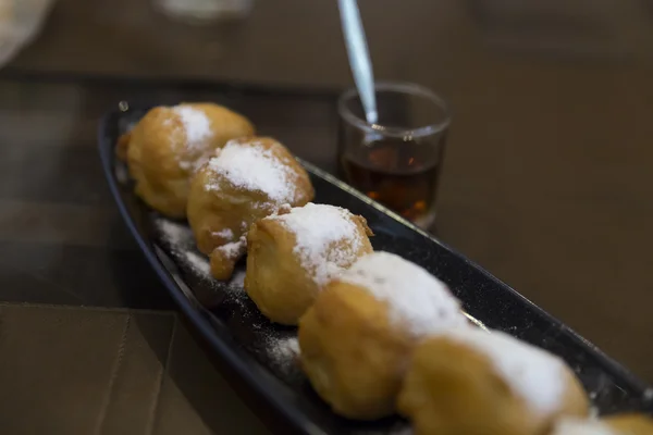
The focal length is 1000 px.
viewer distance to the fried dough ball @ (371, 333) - 295 mm
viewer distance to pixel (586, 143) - 533 mm
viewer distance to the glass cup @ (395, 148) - 431 mm
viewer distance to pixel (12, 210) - 427 mm
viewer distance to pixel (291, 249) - 332 mm
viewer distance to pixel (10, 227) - 415 mm
